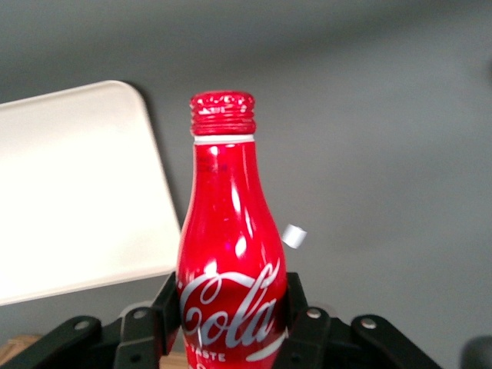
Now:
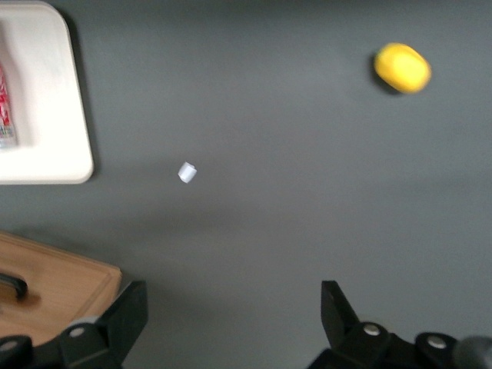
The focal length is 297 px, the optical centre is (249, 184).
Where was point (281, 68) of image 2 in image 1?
[395, 99]
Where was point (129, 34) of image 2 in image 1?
hidden
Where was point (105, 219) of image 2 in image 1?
hidden
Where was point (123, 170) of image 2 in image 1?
hidden
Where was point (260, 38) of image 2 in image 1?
[366, 70]
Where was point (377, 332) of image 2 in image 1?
on the gripper
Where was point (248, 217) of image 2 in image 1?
[374, 277]
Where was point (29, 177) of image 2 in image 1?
[113, 279]
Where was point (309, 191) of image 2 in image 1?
[443, 233]
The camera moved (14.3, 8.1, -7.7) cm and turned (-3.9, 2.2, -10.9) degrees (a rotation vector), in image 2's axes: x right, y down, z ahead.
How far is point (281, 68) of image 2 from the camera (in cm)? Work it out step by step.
Same point in image 1: (395, 99)
Lens distortion: small
Without the rotation = (395, 99) rotated by (3.9, -2.2, 10.9) degrees = (399, 107)
Parallax in x = 399 - 281 = 118 px
Pixels from centre = 399 - 249 = 150 px
Depth = (focal length * move right - pixels from centre * move ahead) / parallax = (297 * 14.3 - 150 * (-7.7)) / 118 = (4247.1 - (-1155)) / 118 = 5402.1 / 118 = 45.8 cm
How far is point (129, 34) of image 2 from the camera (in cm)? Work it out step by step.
Same point in image 1: hidden, so can't triangulate
Depth: about 44.1 cm
